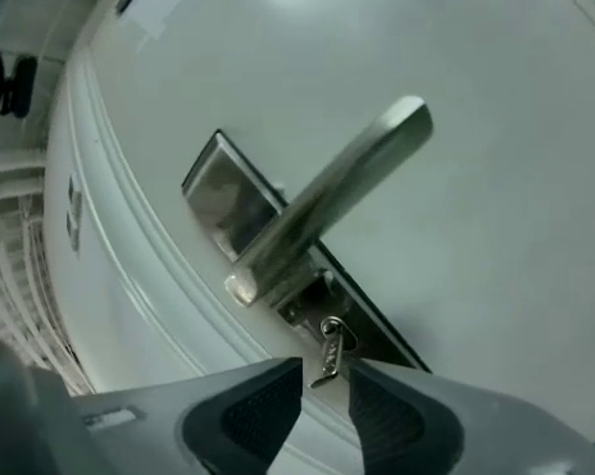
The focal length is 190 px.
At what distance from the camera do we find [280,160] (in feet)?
0.441

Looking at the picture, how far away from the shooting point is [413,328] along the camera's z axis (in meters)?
0.119

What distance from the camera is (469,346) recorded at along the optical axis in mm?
103

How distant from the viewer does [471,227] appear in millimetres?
95

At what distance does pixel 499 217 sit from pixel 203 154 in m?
0.223

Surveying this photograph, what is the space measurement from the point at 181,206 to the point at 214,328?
5.04 inches

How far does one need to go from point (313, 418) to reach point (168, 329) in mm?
210

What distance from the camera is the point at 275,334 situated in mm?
166

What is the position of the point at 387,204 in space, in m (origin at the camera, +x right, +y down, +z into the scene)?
(0.056, -0.022, 0.114)

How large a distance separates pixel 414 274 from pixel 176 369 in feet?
1.199

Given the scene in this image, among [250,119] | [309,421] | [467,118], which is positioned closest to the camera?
[467,118]

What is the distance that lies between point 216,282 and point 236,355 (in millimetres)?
85

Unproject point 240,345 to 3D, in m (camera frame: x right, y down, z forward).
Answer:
(-0.063, 0.111, 0.184)

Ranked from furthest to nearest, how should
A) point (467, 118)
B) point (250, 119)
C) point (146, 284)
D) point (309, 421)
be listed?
point (146, 284) → point (309, 421) → point (250, 119) → point (467, 118)

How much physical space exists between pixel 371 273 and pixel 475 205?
83mm

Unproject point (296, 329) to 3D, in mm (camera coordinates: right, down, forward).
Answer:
(-2, 77, 152)

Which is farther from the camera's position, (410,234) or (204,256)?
(204,256)

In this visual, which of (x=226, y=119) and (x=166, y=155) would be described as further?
(x=166, y=155)

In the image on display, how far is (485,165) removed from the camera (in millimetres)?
86

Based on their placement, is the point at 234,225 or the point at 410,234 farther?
the point at 234,225

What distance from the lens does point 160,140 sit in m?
0.176

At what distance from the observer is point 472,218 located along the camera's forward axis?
0.310 ft

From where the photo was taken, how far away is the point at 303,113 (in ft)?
0.405
